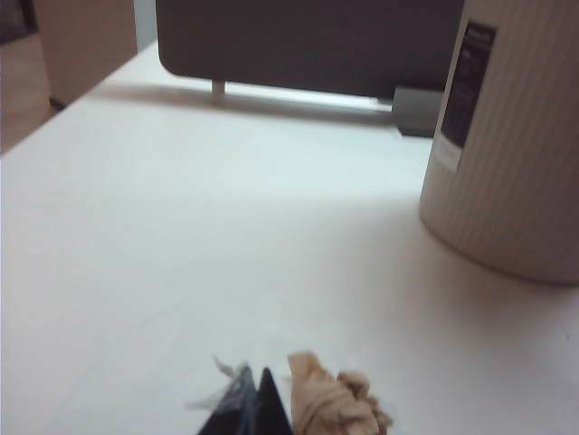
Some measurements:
If you measured from the camera, would point (x=375, y=178) or point (x=472, y=260) be closer?
=> Looks like point (x=472, y=260).
Point (x=93, y=382) and point (x=516, y=28): which of them is farther from the lens?
=> Probably point (x=516, y=28).
Could you estimate how far point (x=384, y=312) is from the camera?
=> It's roughly 32.1 cm from the lens.
Give me the depth of point (x=321, y=262).
=> Around 36.6 cm.
